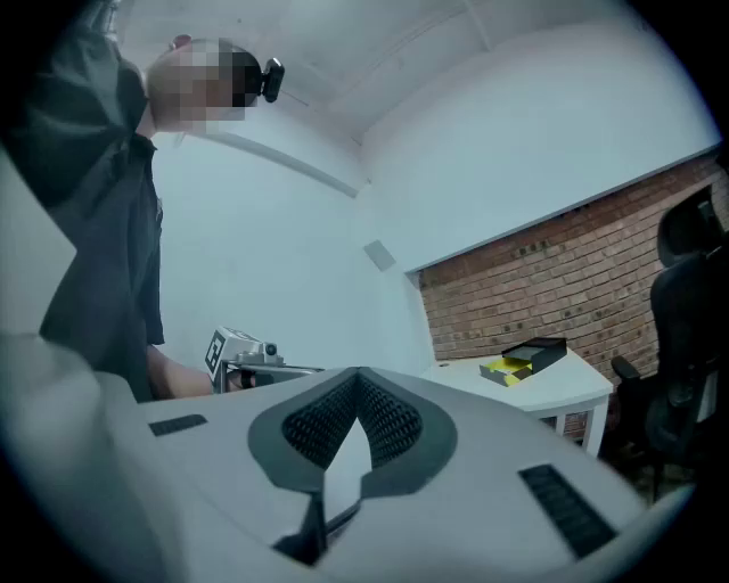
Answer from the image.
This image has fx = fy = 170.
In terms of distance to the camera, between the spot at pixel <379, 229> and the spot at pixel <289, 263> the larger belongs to the spot at pixel <379, 229>.
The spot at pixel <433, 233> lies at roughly 1.07 metres from the camera.
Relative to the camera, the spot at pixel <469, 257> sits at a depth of 1.03 metres.
